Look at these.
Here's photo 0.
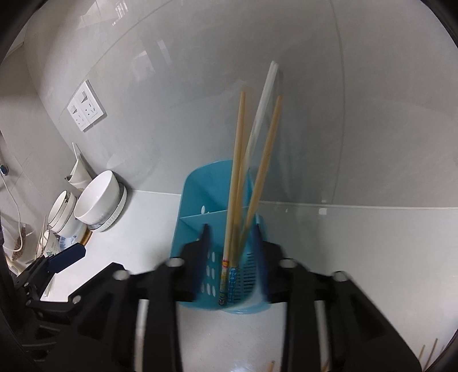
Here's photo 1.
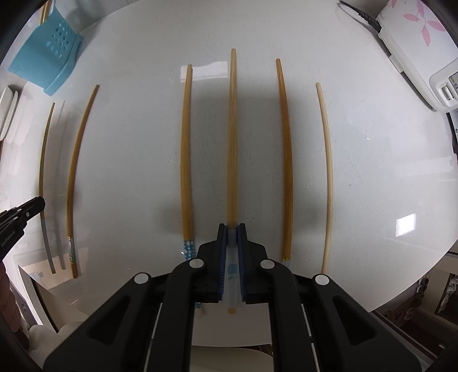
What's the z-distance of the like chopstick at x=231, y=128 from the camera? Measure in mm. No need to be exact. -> 141 mm
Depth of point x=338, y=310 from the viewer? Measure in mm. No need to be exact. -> 50 mm
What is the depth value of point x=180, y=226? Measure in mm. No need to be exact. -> 137 mm
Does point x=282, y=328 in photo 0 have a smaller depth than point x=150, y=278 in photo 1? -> no
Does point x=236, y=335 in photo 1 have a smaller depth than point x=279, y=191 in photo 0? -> yes
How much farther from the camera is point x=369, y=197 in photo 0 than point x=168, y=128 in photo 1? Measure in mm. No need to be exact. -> 82 mm
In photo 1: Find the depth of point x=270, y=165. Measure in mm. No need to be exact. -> 139 mm
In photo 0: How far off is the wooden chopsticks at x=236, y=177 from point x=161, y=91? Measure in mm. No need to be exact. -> 174 mm
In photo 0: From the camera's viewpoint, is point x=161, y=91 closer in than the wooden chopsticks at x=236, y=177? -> no
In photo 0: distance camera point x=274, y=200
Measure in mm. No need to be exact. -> 307 mm
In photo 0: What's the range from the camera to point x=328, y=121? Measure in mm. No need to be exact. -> 168 mm
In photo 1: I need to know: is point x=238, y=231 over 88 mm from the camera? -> yes
